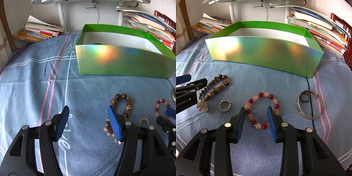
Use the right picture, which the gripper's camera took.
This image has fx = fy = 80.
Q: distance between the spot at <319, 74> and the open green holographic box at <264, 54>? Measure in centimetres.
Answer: roughly 15.4 cm
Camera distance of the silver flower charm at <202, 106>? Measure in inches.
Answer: roughly 4.6 in
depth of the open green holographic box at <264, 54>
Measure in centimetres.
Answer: roughly 16.0 cm
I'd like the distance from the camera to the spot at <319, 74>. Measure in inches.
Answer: roughly 7.3 in
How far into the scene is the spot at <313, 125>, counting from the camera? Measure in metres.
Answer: roughly 0.116 m
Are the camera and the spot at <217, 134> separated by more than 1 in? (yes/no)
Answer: yes
